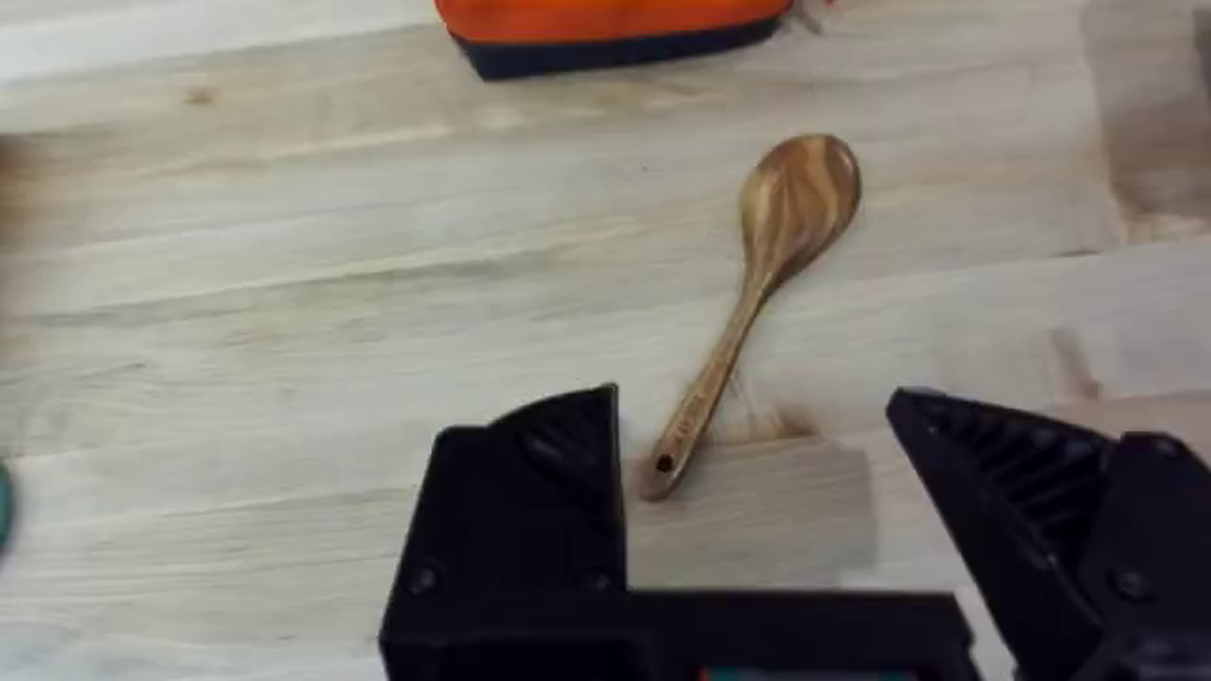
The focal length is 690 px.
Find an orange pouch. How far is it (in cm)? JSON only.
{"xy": [523, 36], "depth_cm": 43.7}
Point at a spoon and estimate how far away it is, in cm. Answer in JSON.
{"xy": [801, 195], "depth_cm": 41.7}
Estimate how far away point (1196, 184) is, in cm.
42.5
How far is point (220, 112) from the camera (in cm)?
47.8
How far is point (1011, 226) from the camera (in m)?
0.425
